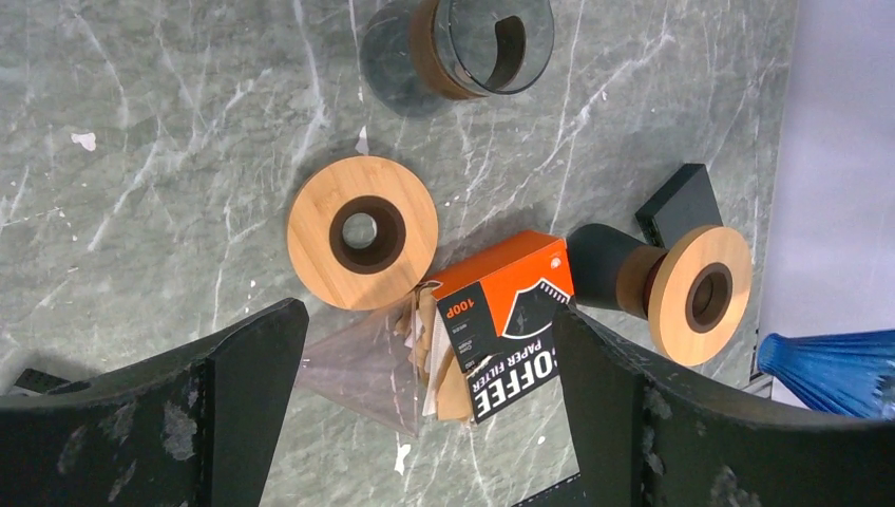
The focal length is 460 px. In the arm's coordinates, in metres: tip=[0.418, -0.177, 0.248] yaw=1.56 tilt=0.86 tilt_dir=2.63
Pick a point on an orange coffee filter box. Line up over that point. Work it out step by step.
Orange coffee filter box: at (501, 290)
Where the gripper would land: (297, 238)
Error right in the image ≈ 0.160 m
Error up in the image ≈ -0.049 m
Image right, in the arm's axes = (cos(yaw), sin(yaw)) = (cos(1.56), sin(1.56)) = (0.011, 1.000)
Image up, in the arm's axes = (-sin(yaw), cos(yaw)) = (-1.000, 0.011)
Move = error right × image right + error up × image up = 0.160 × (0.011, 1.000) + (-0.049) × (-1.000, 0.011) = (0.051, 0.159) m
Target = tip + move = (0.418, -0.177) + (0.051, 0.159) = (0.469, -0.018) m
Length of the move = √(0.051² + 0.159²) = 0.167 m
Lined up before moving (within 0.02 m)? 0.167 ≥ 0.02, so no
